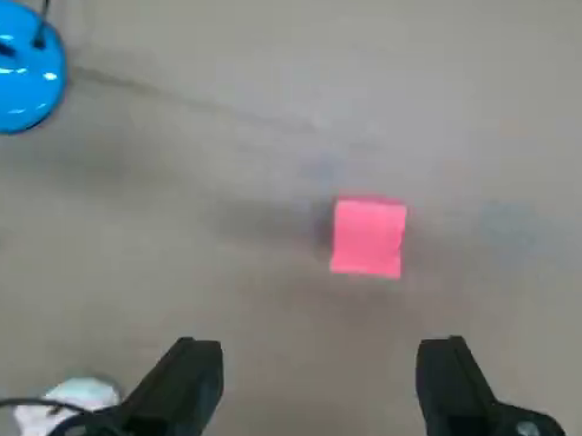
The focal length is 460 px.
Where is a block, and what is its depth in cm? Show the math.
Position in the image: (370, 224)
Opposite edges: (364, 274), (372, 198)
Size in the image = sqrt((372 - 364)^2 + (274 - 198)^2) = 76 px
Actual size: about 6.6 cm
Distance = focal length * actual size / size in the image = 460 * 6.6 / 76 = 39.9 cm
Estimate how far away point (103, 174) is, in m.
0.495
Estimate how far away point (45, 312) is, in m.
0.505
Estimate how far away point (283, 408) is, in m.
0.525
